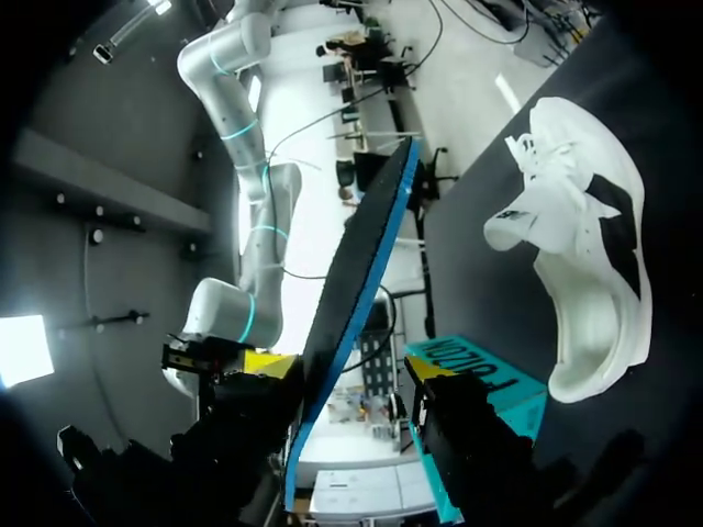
the spot at pixel (378, 316) camera distance - 2.72 meters
farther from camera (the spot at pixel (267, 126) vs the spot at pixel (241, 216)) - the spot at pixel (267, 126)
the spot at pixel (224, 265) camera distance - 2.91 meters
true distance the spot at pixel (354, 92) to the spot at pixel (241, 216) - 2.43 meters
the spot at pixel (354, 92) depth (from camera) - 2.68 meters
3D dist the spot at pixel (346, 390) to the spot at pixel (378, 316) - 1.34 meters
